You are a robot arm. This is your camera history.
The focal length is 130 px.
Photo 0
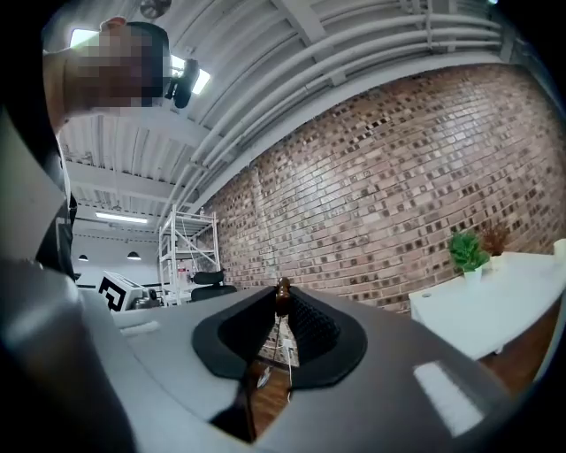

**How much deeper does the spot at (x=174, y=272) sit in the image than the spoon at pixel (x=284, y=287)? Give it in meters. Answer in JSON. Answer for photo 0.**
{"estimate_m": 1.06}

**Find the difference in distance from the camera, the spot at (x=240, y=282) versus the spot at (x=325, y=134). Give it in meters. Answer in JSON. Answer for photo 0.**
{"estimate_m": 0.41}

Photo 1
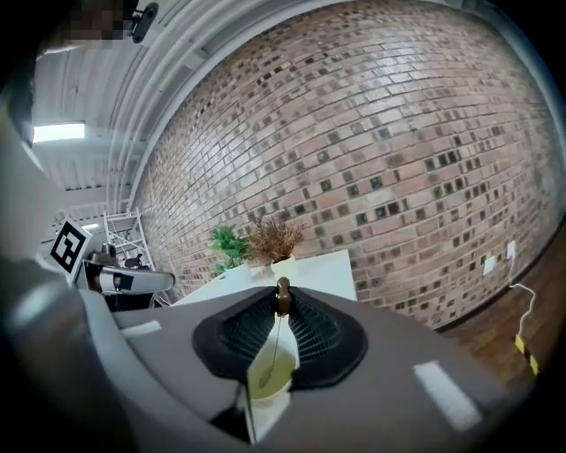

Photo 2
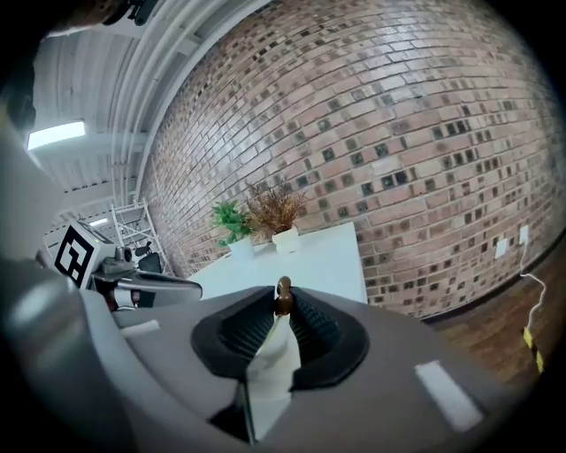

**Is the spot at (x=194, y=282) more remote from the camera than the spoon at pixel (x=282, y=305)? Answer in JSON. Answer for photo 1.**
{"estimate": true}

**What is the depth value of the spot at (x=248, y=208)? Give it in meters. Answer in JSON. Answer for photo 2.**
{"estimate_m": 0.73}

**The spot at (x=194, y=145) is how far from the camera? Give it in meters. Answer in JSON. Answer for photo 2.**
{"estimate_m": 0.79}

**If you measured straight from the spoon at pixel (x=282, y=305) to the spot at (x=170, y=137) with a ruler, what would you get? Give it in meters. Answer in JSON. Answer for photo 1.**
{"estimate_m": 1.66}

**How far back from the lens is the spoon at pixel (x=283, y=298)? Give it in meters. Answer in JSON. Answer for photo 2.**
{"estimate_m": 0.10}

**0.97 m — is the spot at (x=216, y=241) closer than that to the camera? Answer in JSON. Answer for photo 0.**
{"estimate": false}

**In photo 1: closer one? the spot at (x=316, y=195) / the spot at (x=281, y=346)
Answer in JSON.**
{"estimate": "spot at (x=281, y=346)"}

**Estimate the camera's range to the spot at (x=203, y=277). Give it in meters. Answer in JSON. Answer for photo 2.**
{"estimate_m": 0.54}

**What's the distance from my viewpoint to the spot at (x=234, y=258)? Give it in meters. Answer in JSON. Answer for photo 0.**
{"estimate_m": 1.51}

